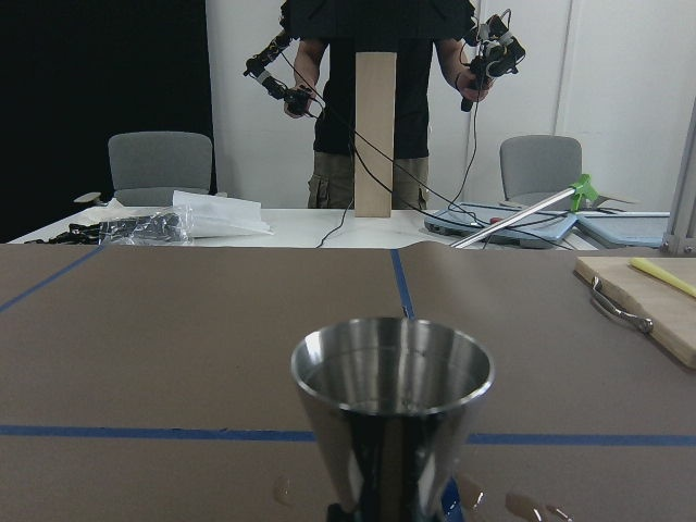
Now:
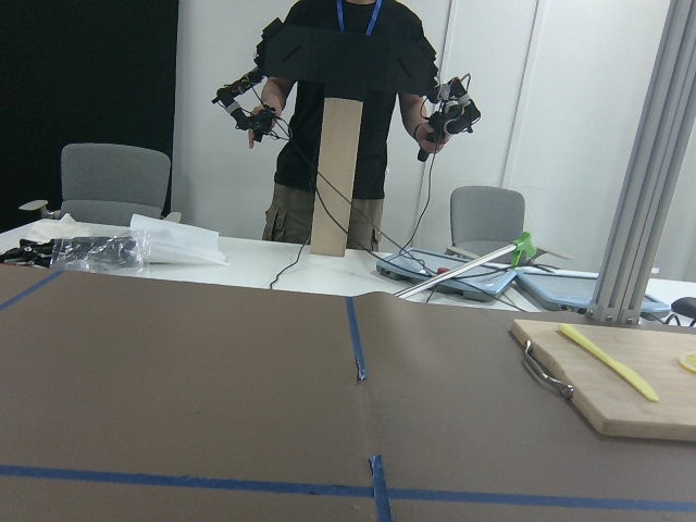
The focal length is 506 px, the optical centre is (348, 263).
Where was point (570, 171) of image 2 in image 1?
[629, 110]
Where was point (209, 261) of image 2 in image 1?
[253, 231]
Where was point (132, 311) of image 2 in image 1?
[171, 277]
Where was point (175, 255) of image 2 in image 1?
[219, 228]
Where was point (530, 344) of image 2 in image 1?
[598, 280]
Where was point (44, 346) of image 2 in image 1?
[84, 314]
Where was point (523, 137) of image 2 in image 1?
[575, 79]
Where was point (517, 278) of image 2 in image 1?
[578, 223]
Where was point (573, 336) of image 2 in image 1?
[648, 269]
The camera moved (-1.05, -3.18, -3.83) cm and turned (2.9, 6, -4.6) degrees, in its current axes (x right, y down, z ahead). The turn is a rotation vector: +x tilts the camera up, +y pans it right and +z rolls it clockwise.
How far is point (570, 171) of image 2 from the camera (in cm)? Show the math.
In image 1: (629, 110)
Lens distortion: small
Corrected for the turn = (629, 110) rotated by (-2.9, -6, 4.6) degrees = (570, 164)
Shift in y = 164 - 171 = -7 px, too small to triangulate
Estimated depth ≈ 267.7 cm
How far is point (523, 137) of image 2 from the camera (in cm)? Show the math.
In image 1: (575, 79)
Lens distortion: small
Corrected for the turn = (575, 79) rotated by (-2.9, -6, 4.6) degrees = (523, 130)
Shift in y = 130 - 137 = -7 px, too small to triangulate
Estimated depth ≈ 261.6 cm
